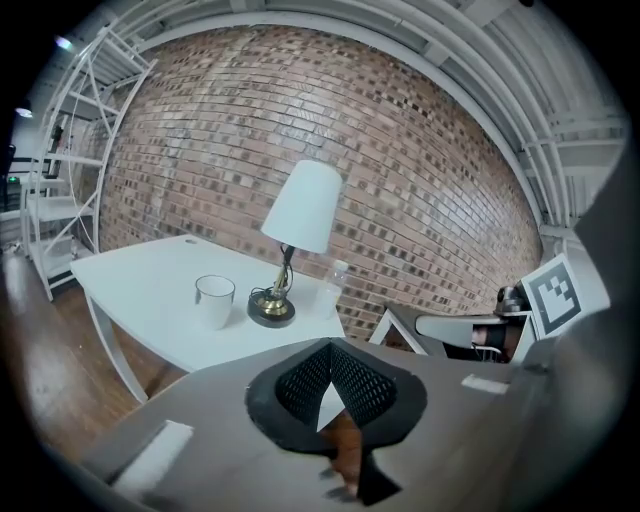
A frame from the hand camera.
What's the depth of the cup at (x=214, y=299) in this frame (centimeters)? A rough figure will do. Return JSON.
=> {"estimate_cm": 22}
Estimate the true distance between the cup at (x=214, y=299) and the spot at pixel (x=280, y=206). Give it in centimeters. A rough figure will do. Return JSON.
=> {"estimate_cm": 21}
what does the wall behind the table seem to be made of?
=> it looks like it's made of brick.
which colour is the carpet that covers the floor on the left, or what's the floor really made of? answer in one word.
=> wood
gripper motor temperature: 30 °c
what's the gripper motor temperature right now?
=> it's 30 °c
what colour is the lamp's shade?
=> the lampshade is white.
